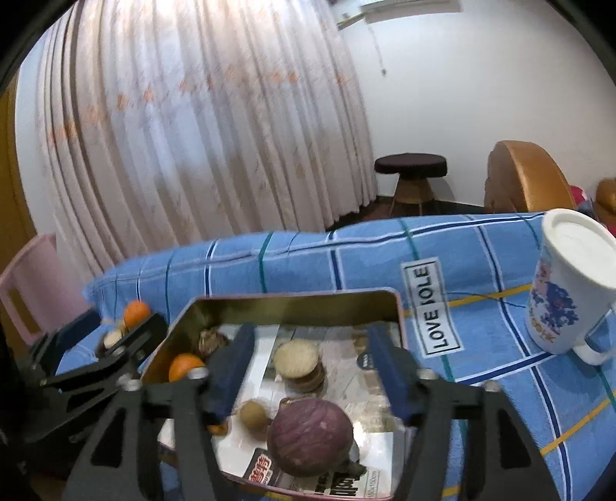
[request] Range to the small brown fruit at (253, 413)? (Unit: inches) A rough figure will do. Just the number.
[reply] 6
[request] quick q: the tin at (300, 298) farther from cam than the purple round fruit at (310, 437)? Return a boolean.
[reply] true
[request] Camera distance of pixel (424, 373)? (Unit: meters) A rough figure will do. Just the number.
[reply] 0.07
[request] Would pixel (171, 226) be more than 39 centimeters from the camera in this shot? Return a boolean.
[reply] true
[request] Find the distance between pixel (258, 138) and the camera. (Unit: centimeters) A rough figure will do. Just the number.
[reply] 119
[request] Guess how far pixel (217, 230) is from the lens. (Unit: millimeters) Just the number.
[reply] 1188
